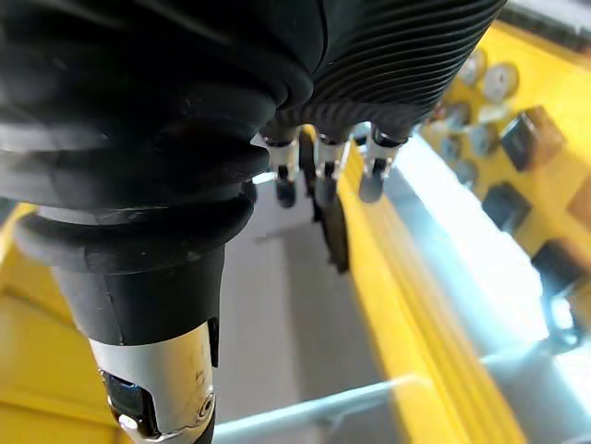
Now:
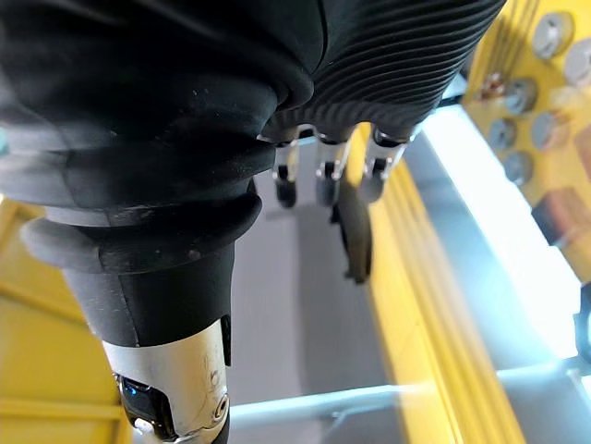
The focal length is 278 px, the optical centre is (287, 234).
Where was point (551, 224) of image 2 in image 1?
[498, 213]
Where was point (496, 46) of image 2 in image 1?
hidden
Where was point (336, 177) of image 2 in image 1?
on the gripper
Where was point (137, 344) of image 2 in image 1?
on the gripper
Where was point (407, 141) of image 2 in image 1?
on the gripper
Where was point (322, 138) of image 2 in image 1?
on the gripper
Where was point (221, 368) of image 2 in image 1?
on the gripper
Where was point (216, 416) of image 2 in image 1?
on the gripper
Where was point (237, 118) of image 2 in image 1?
on the gripper
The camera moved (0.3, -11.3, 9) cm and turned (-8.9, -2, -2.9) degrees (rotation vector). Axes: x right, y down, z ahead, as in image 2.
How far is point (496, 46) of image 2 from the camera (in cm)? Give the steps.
Same point in image 1: hidden, so can't triangulate
Depth by eye: about 66.4 cm
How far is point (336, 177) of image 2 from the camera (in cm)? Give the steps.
Same point in image 1: it moves with the camera, so can't triangulate
Depth by eye: about 16.5 cm
